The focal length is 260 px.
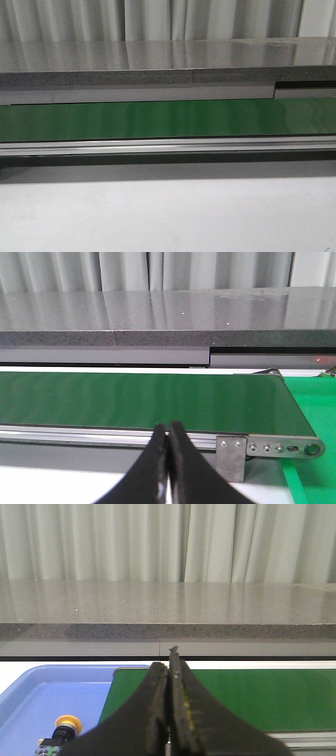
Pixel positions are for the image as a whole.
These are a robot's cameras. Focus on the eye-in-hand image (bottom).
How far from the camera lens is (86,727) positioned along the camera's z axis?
0.392 m

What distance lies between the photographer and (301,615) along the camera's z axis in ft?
2.130

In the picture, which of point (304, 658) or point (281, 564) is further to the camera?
point (281, 564)

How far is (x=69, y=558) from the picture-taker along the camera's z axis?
103.0 cm

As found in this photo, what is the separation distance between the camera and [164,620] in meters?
0.598

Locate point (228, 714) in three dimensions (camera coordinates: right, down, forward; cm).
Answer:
(1.7, 2.6, 7.2)

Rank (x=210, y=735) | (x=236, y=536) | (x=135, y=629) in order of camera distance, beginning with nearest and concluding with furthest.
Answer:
(x=210, y=735) → (x=135, y=629) → (x=236, y=536)

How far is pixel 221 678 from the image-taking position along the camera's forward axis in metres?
0.407

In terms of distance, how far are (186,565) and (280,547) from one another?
37.6cm

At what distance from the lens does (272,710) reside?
33.8cm

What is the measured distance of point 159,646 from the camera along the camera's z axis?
1.971ft

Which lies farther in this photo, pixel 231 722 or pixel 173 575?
pixel 173 575

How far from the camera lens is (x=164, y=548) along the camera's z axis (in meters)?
1.033

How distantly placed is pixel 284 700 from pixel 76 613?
49.2cm

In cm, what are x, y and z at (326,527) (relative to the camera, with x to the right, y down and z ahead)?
(60.5, -35.1, 100.1)

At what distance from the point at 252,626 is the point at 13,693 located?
18.98 inches

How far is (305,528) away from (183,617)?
711 mm
